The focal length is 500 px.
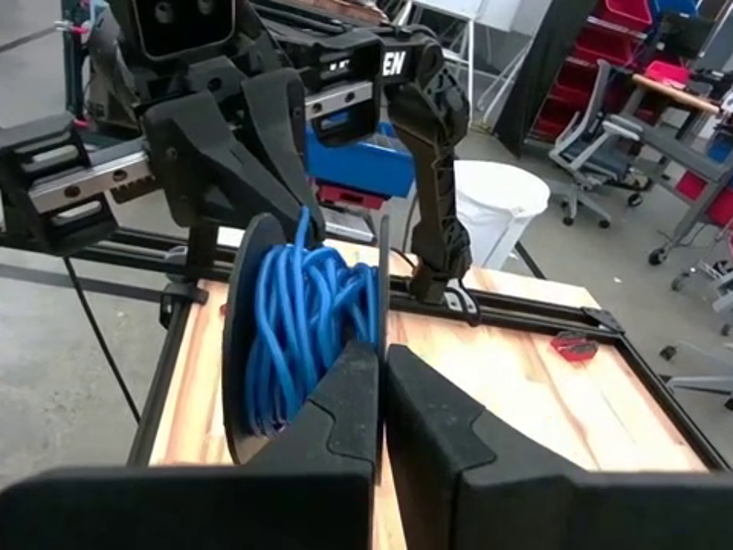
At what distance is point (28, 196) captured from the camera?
0.638 ft

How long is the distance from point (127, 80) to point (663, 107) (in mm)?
4549

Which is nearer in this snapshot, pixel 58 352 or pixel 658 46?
pixel 58 352

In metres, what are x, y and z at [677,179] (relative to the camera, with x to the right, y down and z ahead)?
(2.179, -0.671, 3.606)

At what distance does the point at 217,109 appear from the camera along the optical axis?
0.194 meters

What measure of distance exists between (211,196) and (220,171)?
1.7 cm

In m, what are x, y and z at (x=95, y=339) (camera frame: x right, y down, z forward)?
(-0.874, 0.209, 1.528)

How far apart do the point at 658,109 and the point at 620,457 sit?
405.9 centimetres

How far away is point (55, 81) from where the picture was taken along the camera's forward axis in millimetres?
3082

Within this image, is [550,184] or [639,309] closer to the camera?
[639,309]

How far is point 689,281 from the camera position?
127.72 inches

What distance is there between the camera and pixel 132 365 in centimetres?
148.7

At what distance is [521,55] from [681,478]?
5563mm

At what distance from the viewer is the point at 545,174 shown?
4.178 metres

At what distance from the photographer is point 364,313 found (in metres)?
0.111

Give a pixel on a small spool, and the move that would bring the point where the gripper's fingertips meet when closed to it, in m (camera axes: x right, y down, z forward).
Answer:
(243,330), offset (-0.031, -0.006, 0.002)

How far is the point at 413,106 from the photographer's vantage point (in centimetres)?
51.1

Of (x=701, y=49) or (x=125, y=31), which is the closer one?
(x=125, y=31)
